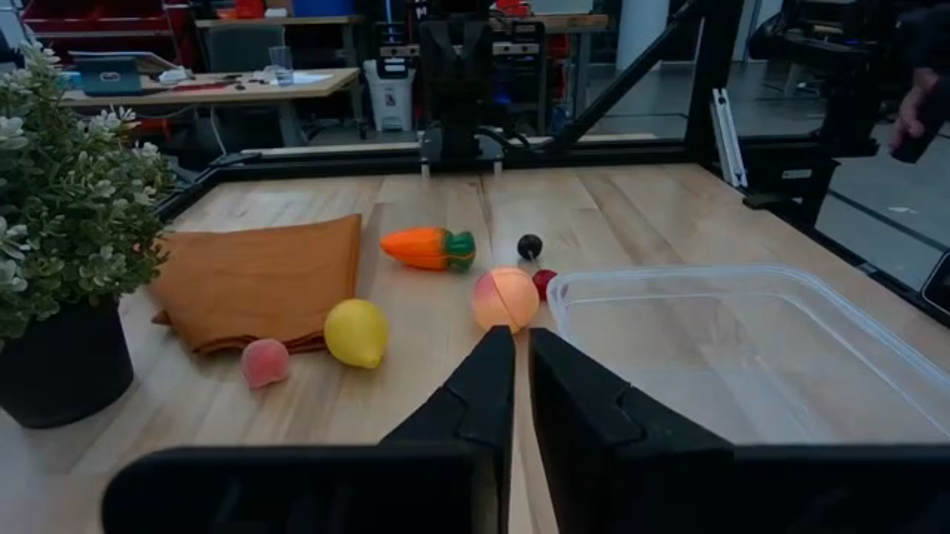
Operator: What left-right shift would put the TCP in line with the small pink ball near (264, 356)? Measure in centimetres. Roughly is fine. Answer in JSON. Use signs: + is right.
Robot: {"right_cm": -16}
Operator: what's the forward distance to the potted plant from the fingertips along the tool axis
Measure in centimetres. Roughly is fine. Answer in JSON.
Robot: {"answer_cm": 14}
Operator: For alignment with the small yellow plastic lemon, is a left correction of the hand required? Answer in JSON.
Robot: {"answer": true}
